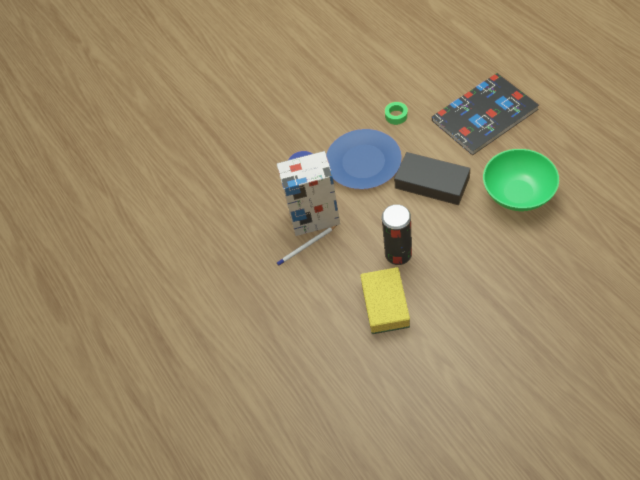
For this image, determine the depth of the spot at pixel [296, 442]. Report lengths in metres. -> Approx. 1.35 meters.
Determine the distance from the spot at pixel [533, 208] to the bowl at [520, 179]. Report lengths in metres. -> Approx. 0.10 meters.
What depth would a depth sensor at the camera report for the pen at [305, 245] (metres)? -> Approx. 1.56 meters.
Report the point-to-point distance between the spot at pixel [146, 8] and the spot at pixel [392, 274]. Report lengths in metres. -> Approx. 1.03 meters.
